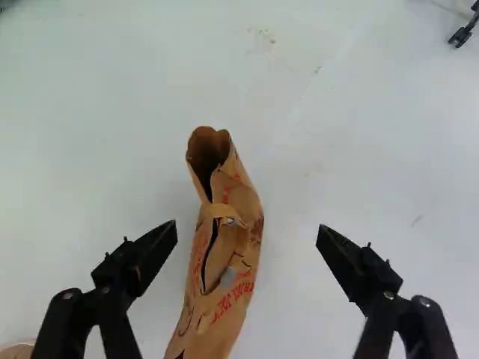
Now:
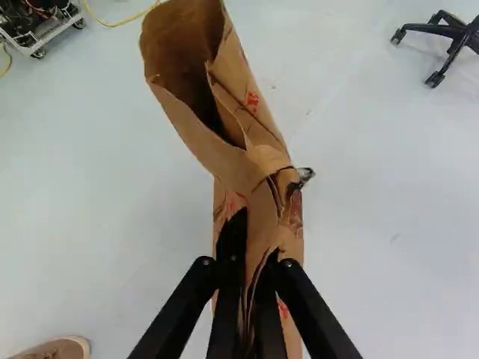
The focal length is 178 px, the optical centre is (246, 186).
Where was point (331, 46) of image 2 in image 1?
out of view
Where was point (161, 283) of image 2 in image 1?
hidden
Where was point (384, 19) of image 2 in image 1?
out of view
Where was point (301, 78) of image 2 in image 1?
[307, 29]
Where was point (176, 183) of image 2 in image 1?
[151, 158]
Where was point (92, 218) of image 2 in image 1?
[50, 202]
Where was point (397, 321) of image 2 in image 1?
hidden
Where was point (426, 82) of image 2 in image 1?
[450, 41]
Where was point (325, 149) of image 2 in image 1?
[336, 115]
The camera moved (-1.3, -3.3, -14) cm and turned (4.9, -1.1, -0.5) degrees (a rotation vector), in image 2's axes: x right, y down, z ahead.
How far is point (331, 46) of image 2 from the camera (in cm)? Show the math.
Match in image 1: out of view, so can't triangulate
Estimated depth ≈ 108.0 cm
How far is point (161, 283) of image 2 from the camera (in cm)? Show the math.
Match in image 1: hidden, so can't triangulate
Estimated depth ≈ 64.1 cm
